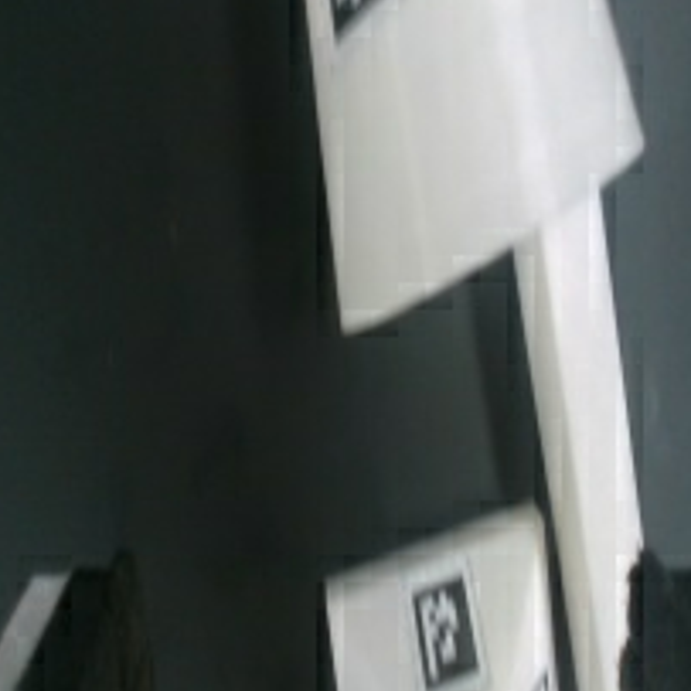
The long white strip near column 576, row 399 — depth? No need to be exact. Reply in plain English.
About 18 cm from the camera.
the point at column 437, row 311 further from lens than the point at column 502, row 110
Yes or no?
yes
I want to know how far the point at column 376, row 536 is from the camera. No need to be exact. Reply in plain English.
Looks like 22 cm.
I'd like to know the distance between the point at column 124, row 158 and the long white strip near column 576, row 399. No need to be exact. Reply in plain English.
They're about 17 cm apart.
